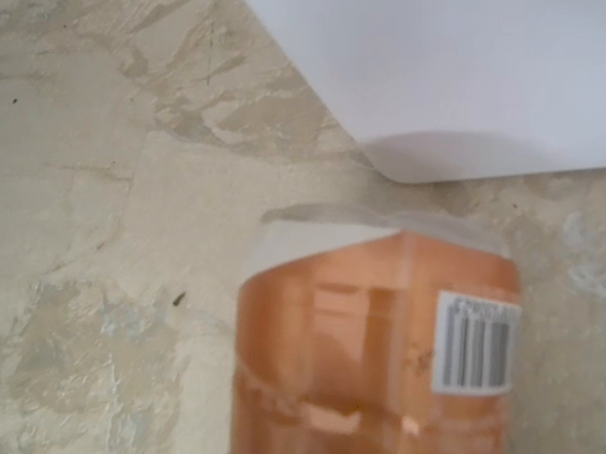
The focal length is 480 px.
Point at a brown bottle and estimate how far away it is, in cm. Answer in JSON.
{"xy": [378, 311], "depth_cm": 6.9}
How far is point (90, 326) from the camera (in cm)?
16.6
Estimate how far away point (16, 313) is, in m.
0.18
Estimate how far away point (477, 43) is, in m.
0.08
